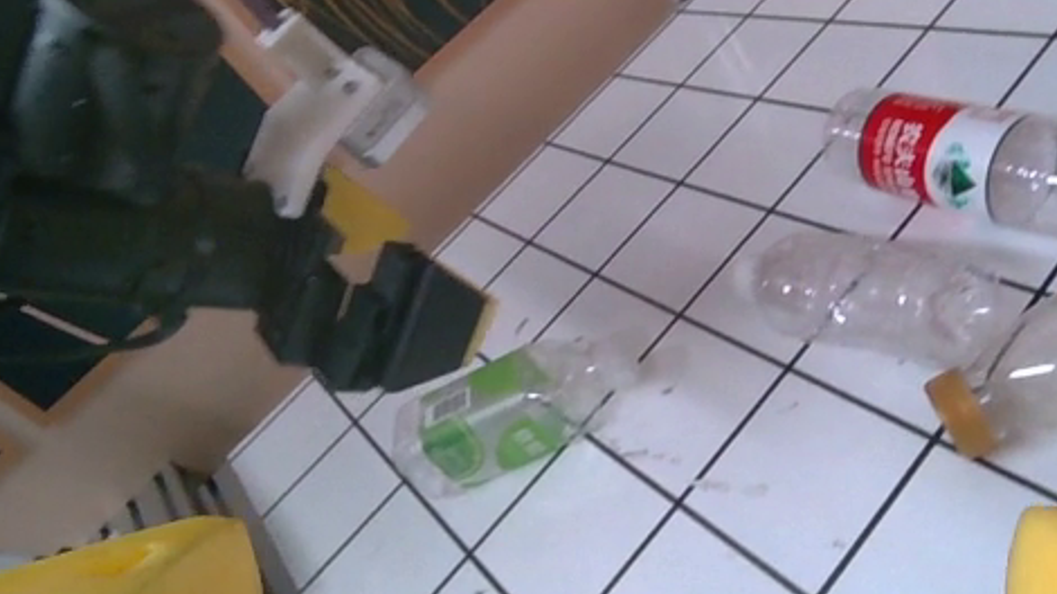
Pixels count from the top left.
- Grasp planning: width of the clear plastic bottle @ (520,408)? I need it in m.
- 0.066 m
